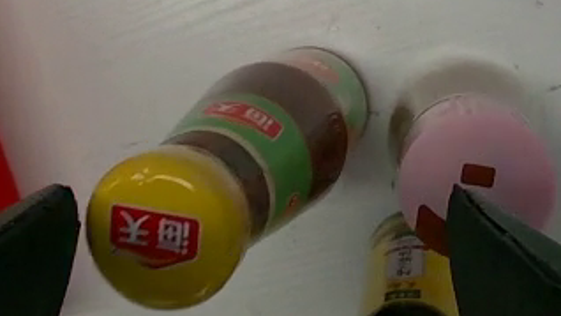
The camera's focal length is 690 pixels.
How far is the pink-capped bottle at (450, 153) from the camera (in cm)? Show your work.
True size ≈ 4.1 cm
Edges: (398, 167), (535, 133)
Size in the image = √((535 − 398)² + (167 − 133)²) = 141 px
Distance = focal length × true size ÷ size in the image = 690 × 4.1 ÷ 141 = 20.1 cm
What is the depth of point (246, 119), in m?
0.178
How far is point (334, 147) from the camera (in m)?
0.218
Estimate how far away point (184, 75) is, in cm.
33.1
